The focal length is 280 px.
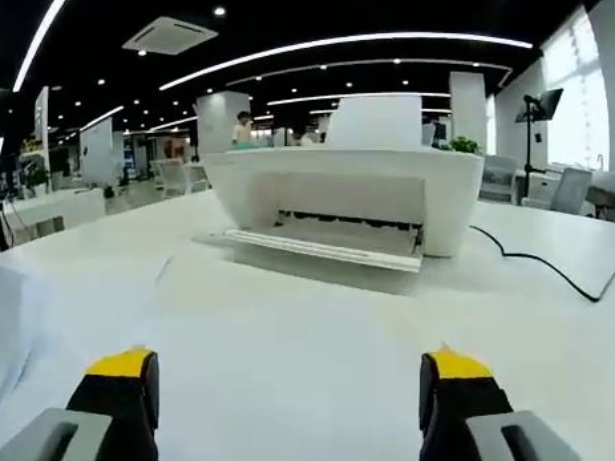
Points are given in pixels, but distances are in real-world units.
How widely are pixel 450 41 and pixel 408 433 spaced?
16.485 feet

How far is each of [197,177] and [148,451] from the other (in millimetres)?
3863

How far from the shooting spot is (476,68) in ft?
13.019

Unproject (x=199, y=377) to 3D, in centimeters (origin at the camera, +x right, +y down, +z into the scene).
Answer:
(-7.4, 10.4, 16.6)

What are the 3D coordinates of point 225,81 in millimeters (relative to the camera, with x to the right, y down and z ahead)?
(-1646, -3064, 4981)

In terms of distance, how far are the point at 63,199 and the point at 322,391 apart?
2205 mm

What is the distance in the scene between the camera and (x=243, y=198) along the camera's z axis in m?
0.447

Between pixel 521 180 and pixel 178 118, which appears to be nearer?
pixel 521 180

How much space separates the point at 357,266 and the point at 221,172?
10.13 inches

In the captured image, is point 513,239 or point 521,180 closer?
point 513,239

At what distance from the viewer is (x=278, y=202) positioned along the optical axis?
1.535ft

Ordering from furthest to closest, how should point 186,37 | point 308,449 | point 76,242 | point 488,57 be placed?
point 488,57 → point 186,37 → point 76,242 → point 308,449

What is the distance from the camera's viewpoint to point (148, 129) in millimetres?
4656

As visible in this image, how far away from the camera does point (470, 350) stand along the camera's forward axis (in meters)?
0.181

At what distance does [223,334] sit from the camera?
218 millimetres

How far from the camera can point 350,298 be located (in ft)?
0.902

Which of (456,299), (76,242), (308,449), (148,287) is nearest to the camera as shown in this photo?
(308,449)

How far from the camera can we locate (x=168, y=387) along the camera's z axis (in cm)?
15.2

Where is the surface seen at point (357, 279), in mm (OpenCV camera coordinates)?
(58, 56, 315)

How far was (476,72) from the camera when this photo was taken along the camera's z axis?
4.034m

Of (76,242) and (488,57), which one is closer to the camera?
(76,242)

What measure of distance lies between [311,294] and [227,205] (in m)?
0.262

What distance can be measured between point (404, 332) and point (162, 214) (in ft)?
2.206
